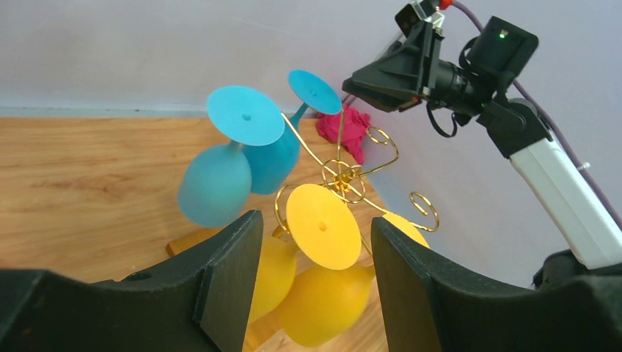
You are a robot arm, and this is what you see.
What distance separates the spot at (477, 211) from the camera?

0.840 m

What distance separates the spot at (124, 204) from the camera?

0.512 m

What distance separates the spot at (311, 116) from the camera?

0.998 m

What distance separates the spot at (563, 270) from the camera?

0.436 m

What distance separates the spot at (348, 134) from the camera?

0.970 m

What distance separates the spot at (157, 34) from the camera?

0.535 m

